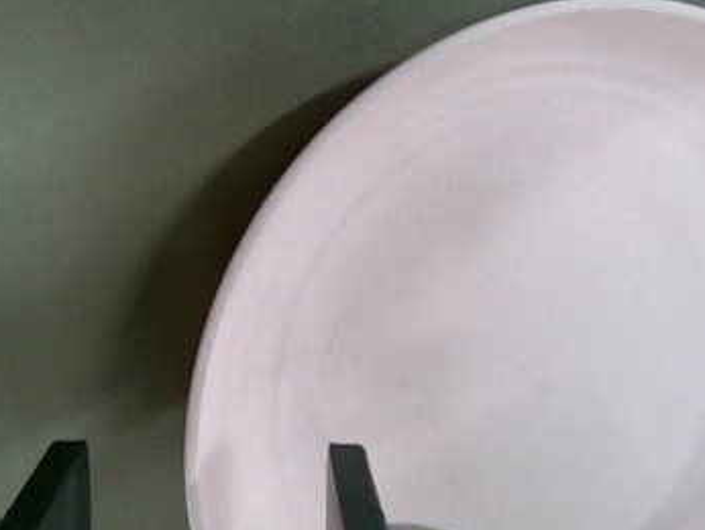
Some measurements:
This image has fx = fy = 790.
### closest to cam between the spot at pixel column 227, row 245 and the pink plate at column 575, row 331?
the spot at pixel column 227, row 245

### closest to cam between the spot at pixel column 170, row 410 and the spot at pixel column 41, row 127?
the spot at pixel column 41, row 127

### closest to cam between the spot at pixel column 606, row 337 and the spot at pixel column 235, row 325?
the spot at pixel column 235, row 325

